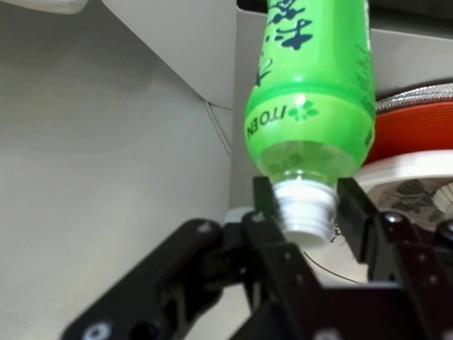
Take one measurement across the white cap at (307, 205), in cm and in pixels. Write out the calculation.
Physical size ~ 2.9 cm
Edges: (303, 180), (315, 247)
Size in the image = sqrt((315 - 303)**2 + (247 - 180)**2) = 68 px
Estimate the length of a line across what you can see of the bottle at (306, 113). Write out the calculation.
Physical size ~ 6.3 cm
Edges: (245, 113), (375, 113)
Size in the image = 375 - 245 = 130 px
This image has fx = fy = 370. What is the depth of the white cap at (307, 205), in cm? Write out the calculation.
Distance = focal length * physical size / size in the image = 370 * 2.9 / 68 = 15.8 cm
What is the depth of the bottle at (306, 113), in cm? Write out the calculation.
Distance = focal length * physical size / size in the image = 370 * 6.3 / 130 = 17.9 cm
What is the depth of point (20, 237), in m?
0.699
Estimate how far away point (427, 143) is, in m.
0.361
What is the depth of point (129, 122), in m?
0.835
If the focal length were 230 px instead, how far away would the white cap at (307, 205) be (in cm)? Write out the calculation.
Distance = focal length * physical size / size in the image = 230 * 2.9 / 68 = 9.8 cm
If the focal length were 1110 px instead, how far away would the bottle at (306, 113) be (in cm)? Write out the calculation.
Distance = focal length * physical size / size in the image = 1110 * 6.3 / 130 = 53.8 cm
